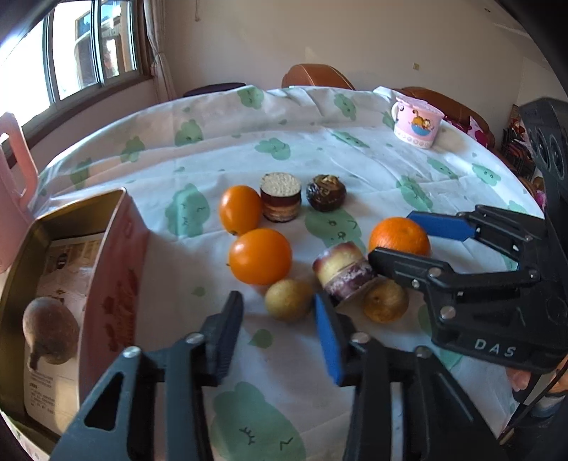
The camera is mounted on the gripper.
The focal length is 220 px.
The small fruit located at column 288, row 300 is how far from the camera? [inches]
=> 4.4 inches.
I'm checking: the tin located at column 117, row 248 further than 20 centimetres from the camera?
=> No.
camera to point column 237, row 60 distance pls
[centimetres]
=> 162.0 centimetres.
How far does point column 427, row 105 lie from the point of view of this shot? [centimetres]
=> 29.2 centimetres.
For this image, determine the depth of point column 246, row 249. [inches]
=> 4.9 inches.
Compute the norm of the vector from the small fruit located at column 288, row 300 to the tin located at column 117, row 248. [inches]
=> 4.4 inches.
